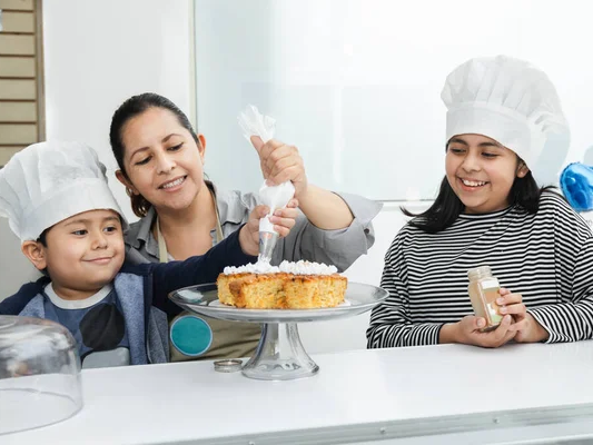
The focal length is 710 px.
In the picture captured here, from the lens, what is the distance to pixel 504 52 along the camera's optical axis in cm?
290

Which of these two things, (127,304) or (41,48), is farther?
(41,48)

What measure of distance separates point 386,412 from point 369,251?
198 cm

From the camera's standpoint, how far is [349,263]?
4.74ft

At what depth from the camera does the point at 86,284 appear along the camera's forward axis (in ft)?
4.29

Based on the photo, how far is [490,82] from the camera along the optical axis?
1.41 meters

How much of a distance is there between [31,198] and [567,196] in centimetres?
136

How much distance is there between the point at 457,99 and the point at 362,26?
1.39m

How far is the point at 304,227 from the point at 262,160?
1.20 ft

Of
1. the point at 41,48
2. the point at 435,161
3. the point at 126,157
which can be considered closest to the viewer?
the point at 126,157

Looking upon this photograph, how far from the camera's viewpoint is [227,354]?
4.60 ft

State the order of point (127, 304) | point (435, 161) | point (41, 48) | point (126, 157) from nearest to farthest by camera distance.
1. point (127, 304)
2. point (126, 157)
3. point (41, 48)
4. point (435, 161)

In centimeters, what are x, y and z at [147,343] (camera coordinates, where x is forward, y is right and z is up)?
(134, -28, -23)

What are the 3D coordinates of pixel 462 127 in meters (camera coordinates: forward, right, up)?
(1.43, 0.33, 0.19)

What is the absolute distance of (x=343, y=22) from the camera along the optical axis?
2721 millimetres

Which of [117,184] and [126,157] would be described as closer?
[126,157]

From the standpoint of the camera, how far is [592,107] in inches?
117

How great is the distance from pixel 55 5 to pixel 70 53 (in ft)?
0.54

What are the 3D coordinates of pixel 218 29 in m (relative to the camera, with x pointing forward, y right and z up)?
(2.57, -0.28, 0.70)

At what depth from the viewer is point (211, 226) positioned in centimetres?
164

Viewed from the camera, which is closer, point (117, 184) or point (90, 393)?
point (90, 393)

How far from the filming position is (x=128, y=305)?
1.31 meters

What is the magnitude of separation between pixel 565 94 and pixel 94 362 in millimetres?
2396
